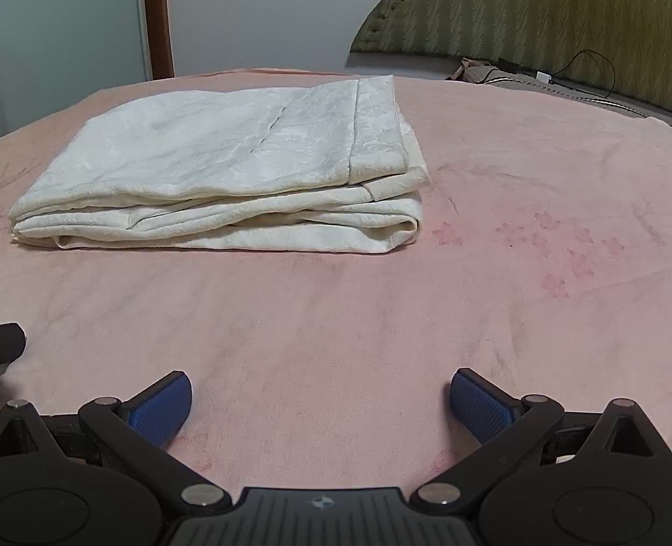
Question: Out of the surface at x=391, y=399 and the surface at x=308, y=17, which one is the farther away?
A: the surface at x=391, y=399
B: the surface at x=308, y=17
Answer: B

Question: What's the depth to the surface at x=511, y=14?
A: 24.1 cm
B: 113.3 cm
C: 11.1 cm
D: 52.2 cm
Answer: B

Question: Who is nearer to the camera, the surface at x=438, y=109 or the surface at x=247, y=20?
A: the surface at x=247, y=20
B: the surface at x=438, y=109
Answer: B

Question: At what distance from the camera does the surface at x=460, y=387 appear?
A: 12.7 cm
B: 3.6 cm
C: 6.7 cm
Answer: A

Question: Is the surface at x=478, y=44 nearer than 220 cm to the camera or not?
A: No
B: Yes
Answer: B

